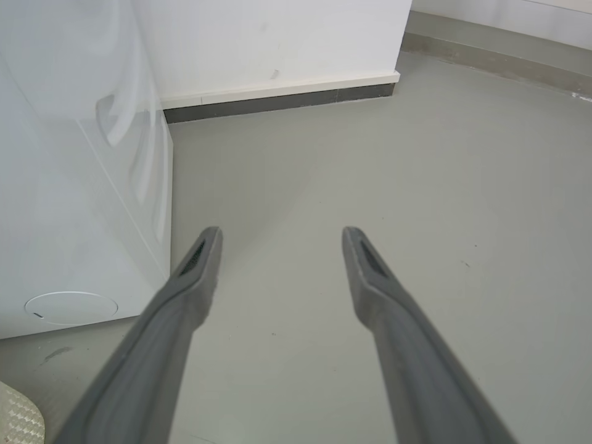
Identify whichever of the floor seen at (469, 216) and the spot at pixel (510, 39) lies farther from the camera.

The farther one is the spot at pixel (510, 39).

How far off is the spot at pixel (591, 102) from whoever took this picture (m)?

Maybe 0.959 m.

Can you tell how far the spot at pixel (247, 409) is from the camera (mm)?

Roughly 418 mm from the viewpoint.

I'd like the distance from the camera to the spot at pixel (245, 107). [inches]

I'd estimate 34.6 in.

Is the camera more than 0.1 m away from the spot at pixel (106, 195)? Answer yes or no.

Yes.

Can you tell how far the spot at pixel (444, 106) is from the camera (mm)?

I'd estimate 927 mm.

